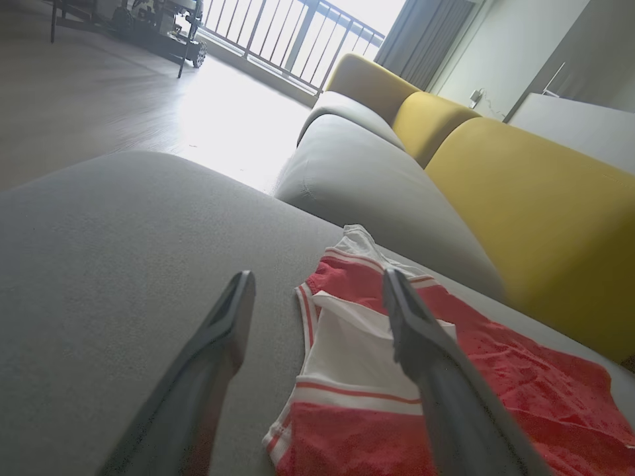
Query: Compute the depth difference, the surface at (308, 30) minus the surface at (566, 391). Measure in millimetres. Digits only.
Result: 3133
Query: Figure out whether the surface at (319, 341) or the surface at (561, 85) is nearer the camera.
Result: surface at (319, 341)
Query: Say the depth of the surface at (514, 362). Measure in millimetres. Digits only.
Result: 351
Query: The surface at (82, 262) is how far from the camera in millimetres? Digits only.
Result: 230
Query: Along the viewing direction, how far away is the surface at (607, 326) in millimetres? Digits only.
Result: 694
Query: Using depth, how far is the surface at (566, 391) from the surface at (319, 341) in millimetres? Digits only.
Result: 312
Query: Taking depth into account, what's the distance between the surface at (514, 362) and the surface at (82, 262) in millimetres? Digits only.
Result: 427
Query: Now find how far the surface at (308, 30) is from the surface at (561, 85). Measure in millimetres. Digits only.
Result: 2686
